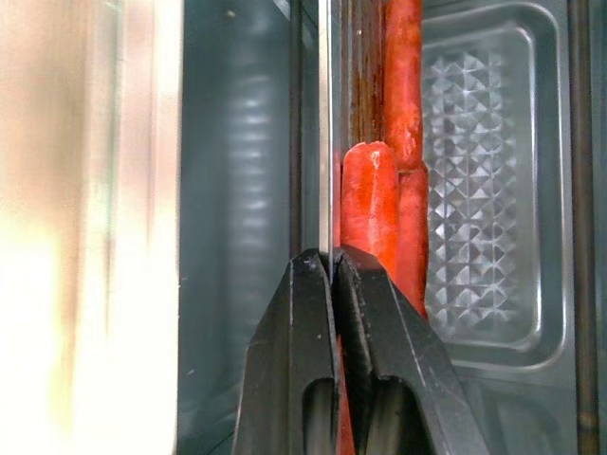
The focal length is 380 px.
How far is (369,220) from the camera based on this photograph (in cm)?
10.0

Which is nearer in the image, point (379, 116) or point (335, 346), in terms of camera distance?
point (335, 346)

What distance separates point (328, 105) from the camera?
10.1 cm

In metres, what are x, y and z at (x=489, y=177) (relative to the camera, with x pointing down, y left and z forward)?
(-0.033, -0.128, 0.249)

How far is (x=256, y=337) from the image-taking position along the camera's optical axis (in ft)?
0.216

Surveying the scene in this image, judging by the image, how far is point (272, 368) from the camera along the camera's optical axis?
6.1 centimetres

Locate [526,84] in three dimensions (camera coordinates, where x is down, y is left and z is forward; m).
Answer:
(-0.093, -0.149, 0.241)

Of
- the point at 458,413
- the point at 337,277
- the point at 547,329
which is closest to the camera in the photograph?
the point at 458,413

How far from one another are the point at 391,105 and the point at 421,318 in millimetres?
98

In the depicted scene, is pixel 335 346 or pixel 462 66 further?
pixel 462 66

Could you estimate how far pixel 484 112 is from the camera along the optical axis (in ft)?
0.830

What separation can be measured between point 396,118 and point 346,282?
0.087 metres

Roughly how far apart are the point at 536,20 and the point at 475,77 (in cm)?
4.5

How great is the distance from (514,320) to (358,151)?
19.7 cm

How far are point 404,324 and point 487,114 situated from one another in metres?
0.236

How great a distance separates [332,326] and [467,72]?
25.5cm

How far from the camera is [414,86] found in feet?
0.487

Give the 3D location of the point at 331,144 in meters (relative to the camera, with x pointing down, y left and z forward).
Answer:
(-0.023, -0.009, 0.102)

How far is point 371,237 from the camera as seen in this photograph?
0.100m

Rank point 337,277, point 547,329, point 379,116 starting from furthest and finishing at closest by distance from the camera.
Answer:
1. point 547,329
2. point 379,116
3. point 337,277

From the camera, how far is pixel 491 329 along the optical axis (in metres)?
0.243

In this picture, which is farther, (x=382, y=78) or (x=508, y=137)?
(x=508, y=137)

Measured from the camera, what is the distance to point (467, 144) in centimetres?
25.7
